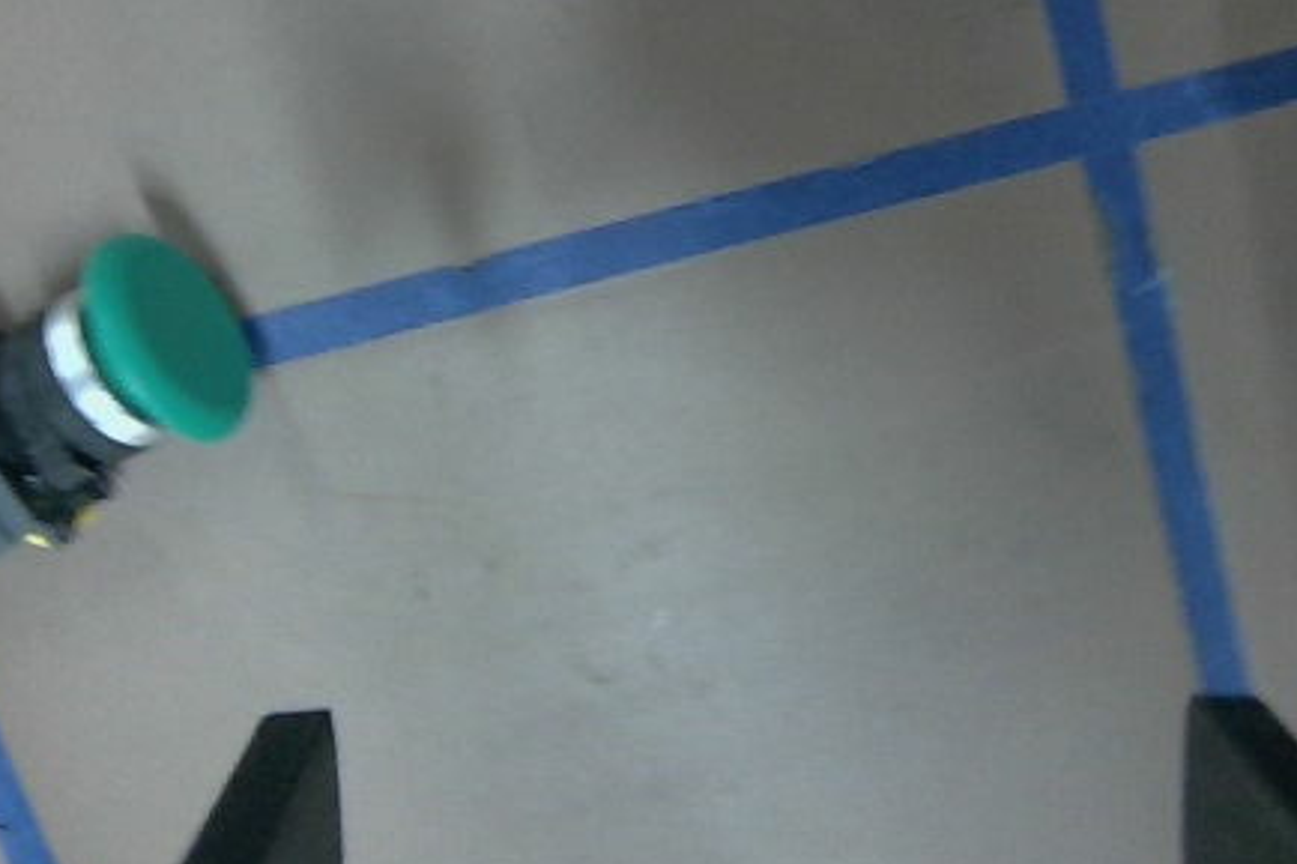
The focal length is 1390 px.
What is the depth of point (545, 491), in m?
0.266
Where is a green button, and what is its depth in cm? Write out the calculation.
Position in the image: (165, 339)
Opposite edges: (97, 249), (232, 428)
Apparent size = √((232 − 97)² + (428 − 249)²) = 224 px
Physical size ≈ 4.0 cm
Distance = focal length × physical size ÷ apparent size = 1390 × 4.0 ÷ 224 = 24.8 cm
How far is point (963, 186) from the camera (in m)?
0.255
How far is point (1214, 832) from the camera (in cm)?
13.7
